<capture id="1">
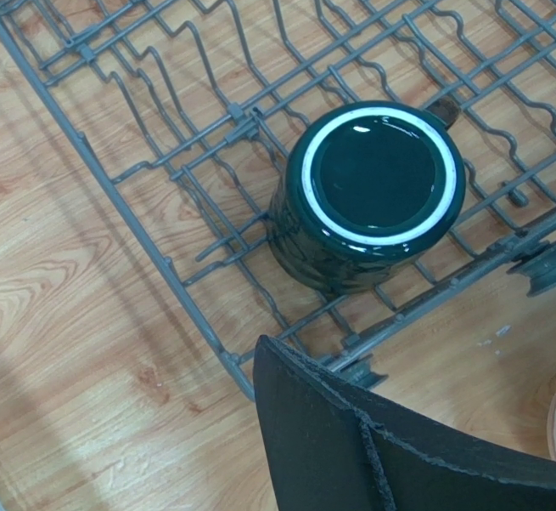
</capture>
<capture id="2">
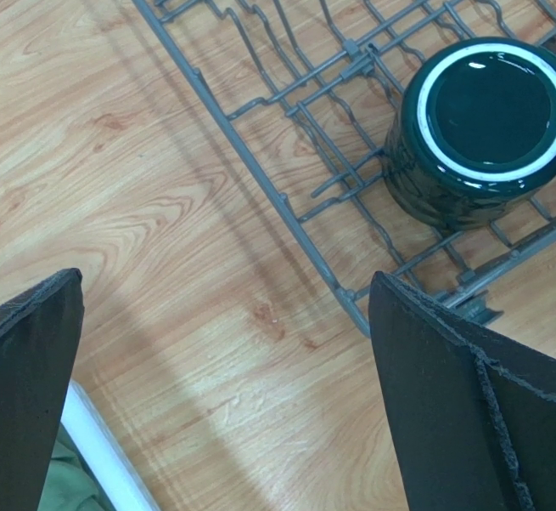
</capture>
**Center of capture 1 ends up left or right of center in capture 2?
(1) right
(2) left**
1

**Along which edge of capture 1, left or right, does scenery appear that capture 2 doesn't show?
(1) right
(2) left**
1

